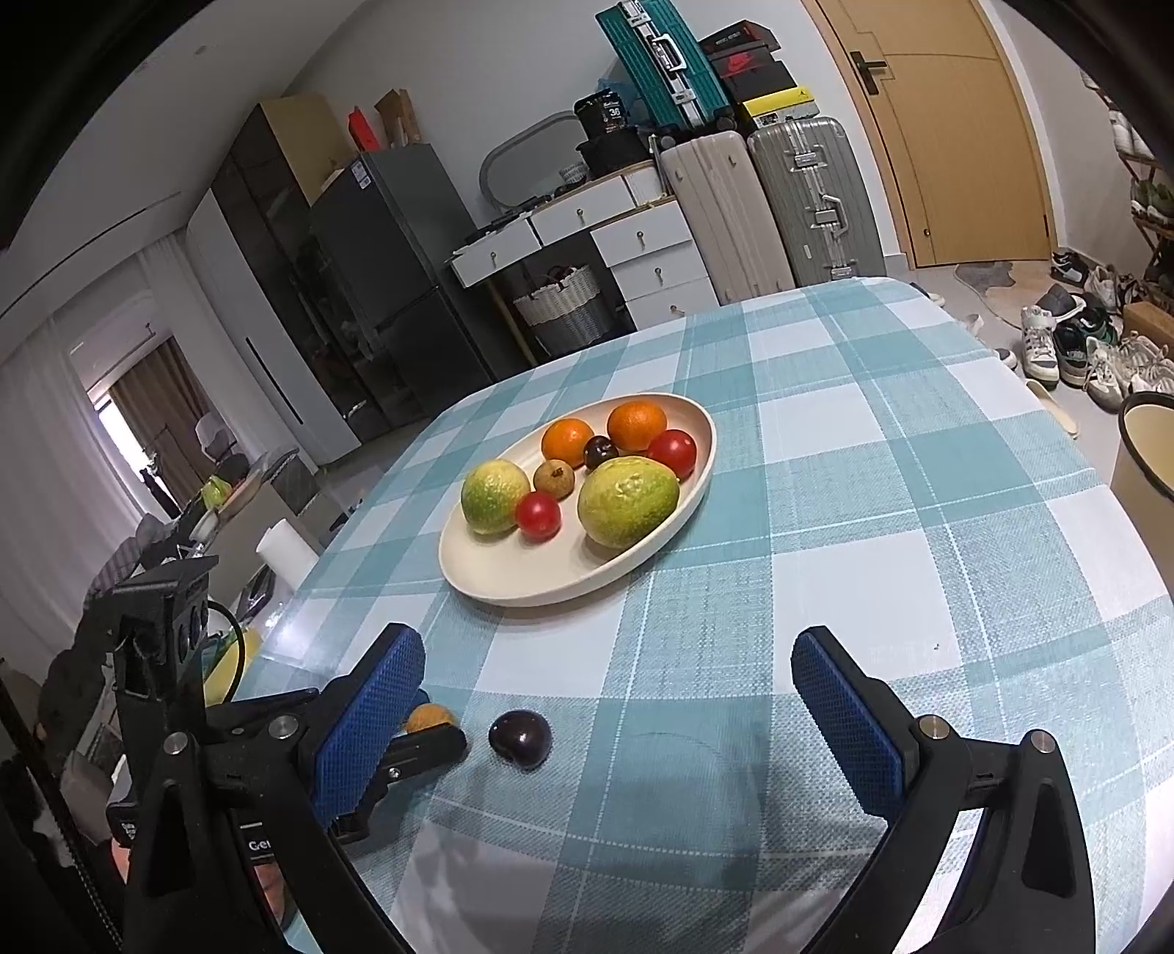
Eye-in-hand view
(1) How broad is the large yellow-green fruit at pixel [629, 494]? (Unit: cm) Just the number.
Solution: 5.2
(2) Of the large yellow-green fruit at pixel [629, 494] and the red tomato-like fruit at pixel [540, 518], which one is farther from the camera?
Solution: red tomato-like fruit
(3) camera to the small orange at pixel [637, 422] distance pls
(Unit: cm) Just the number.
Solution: 30.0
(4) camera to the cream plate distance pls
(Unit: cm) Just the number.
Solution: 28.6
